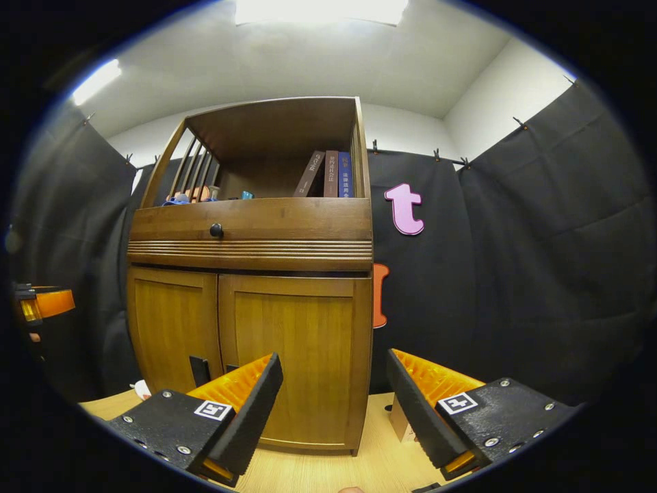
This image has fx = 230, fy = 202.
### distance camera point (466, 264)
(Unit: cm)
94.3 centimetres

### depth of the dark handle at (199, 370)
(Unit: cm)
31.6 centimetres

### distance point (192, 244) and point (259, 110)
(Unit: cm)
58.4 centimetres

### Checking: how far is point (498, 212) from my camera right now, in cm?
84.5 centimetres

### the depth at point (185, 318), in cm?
36.0 centimetres

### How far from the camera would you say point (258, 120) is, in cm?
64.8 centimetres

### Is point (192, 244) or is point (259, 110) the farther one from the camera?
point (259, 110)

